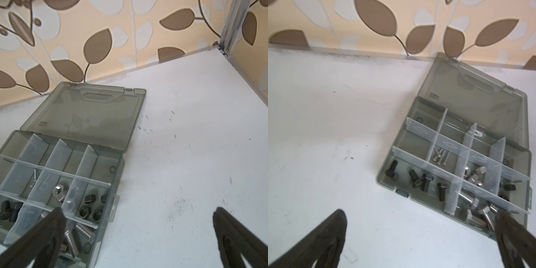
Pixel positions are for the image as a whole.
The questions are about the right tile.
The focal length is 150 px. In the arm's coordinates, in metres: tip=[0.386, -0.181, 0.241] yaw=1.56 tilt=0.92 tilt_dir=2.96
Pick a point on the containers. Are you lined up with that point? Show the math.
Containers: at (422, 131)
Going straight down, the gripper lands at: (394, 213)
Gap right in the image ≈ 0.048 m
Gap up in the image ≈ 0.150 m
Image right, in the arm's axes = (cos(yaw), sin(yaw)) = (cos(1.56), sin(1.56)) = (0.011, 1.000)
Image up, in the arm's axes = (-sin(yaw), cos(yaw)) = (-1.000, 0.011)
Move = gap right × image right + gap up × image up = 0.048 × (0.011, 1.000) + 0.150 × (-1.000, 0.011) = (-0.149, 0.050) m
Goal = tip + move = (0.386, -0.181) + (-0.149, 0.050) = (0.237, -0.131) m
Distance to move = √((-0.149)² + 0.050²) = 0.157 m
Lined up (within 0.02 m)? 0.157 ≥ 0.02, so no
